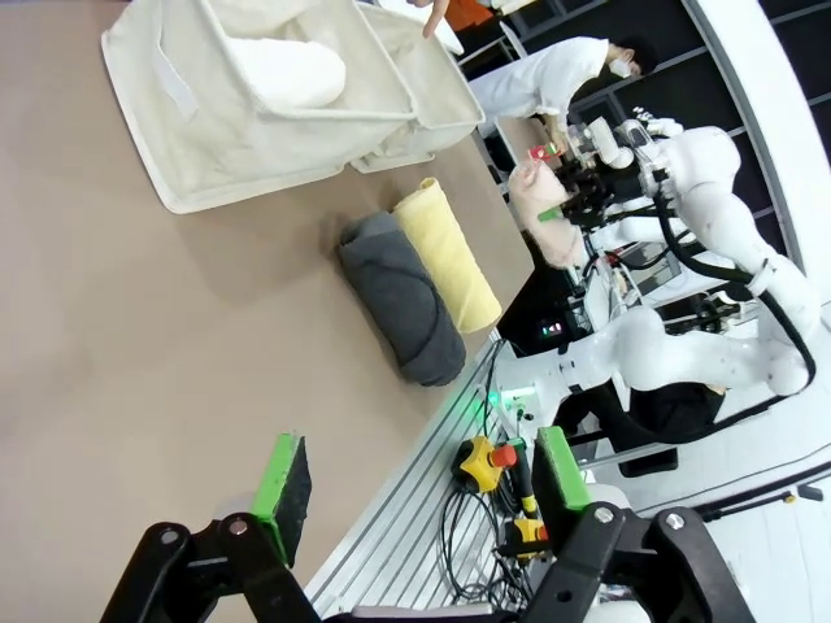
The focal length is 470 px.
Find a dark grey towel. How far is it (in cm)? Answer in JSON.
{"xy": [384, 271], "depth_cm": 49.6}
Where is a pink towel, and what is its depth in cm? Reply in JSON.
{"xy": [535, 187], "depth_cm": 69.0}
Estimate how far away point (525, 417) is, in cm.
104.3
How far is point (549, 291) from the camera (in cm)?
204.3
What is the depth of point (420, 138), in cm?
60.4
